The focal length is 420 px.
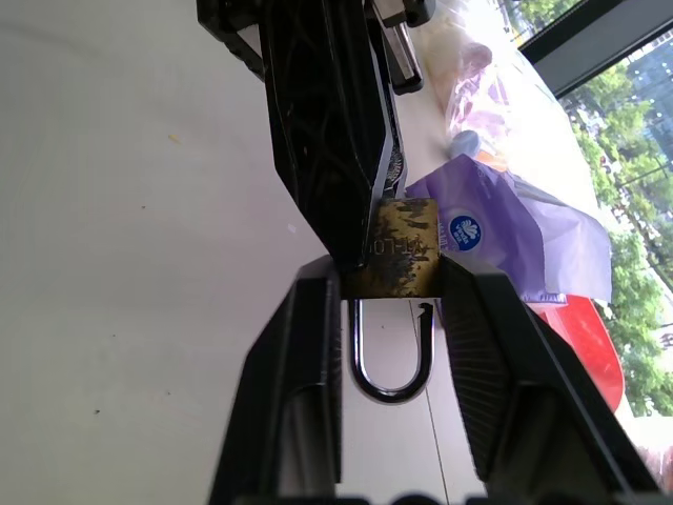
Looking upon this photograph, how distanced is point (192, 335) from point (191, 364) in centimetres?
1.3

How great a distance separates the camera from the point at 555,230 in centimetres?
27.0

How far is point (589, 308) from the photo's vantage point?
1.173 feet

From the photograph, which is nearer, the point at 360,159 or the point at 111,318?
the point at 360,159

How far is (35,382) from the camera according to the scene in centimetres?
14.4

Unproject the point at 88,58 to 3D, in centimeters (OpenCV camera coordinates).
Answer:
(-11.7, -9.4, 19.8)

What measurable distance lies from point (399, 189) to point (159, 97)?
0.153m

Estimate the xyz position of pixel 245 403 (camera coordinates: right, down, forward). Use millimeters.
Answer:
(-13, 23, 62)

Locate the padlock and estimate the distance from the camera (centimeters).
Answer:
(396, 251), 9.6 centimeters

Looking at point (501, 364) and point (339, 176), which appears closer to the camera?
point (501, 364)

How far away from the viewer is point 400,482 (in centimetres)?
23.2

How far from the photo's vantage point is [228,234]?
0.220 metres

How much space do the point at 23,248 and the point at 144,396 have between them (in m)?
0.073

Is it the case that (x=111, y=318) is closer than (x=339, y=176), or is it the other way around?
(x=339, y=176)

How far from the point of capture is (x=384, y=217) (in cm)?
9.7

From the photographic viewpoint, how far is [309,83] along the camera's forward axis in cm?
9.6

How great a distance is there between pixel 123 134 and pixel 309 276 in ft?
0.526

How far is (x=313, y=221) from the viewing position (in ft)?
0.338
